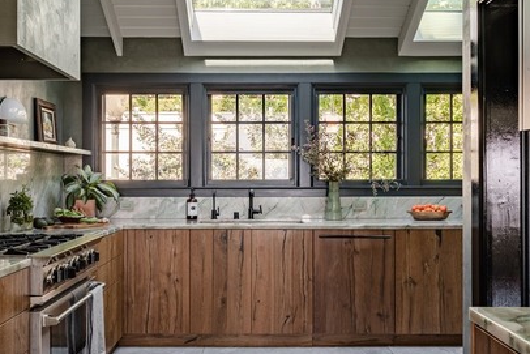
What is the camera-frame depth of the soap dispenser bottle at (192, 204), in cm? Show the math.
Opposite edges: (192, 188), (192, 221)
Real span across the view ≈ 26.7 cm
Span in pixels = 221 − 188 = 33 px
Focal length ≈ 600 px
Distance from the camera = focal length × real span / span in pixels = 600 × 26.7 / 33 = 485.5 cm
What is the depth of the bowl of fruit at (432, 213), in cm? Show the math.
Opposite edges: (408, 212), (451, 212)
Real span across the view ≈ 33.7 cm
Span in pixels = 451 − 408 = 43 px
Distance from the camera = focal length × real span / span in pixels = 600 × 33.7 / 43 = 470.2 cm
